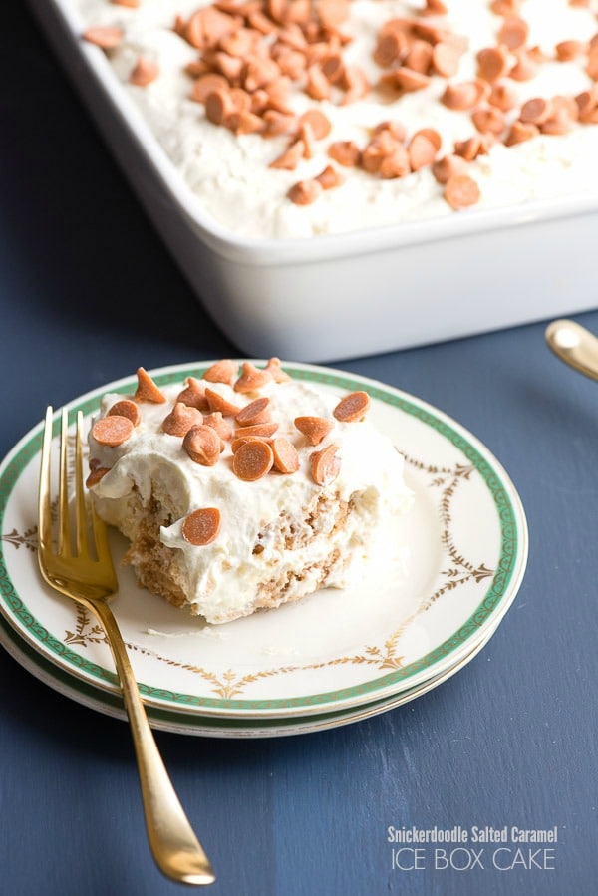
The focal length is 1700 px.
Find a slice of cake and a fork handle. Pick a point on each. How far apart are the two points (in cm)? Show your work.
Slice of cake: pixel (243, 487), depth ≈ 49.7 cm
Fork handle: pixel (155, 777), depth ≈ 44.2 cm
Difference across the image ≈ 7.7 cm
Depth difference = 49.7 - 44.2 = 5.5 cm
Distance = sqrt(difference across the image^2 + depth difference^2) = sqrt(7.7^2 + 5.5^2) = 9.5 cm
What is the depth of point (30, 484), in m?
0.549
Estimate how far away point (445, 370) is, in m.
0.654
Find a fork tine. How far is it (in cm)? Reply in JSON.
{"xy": [45, 487], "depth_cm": 53.0}
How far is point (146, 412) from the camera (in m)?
0.528
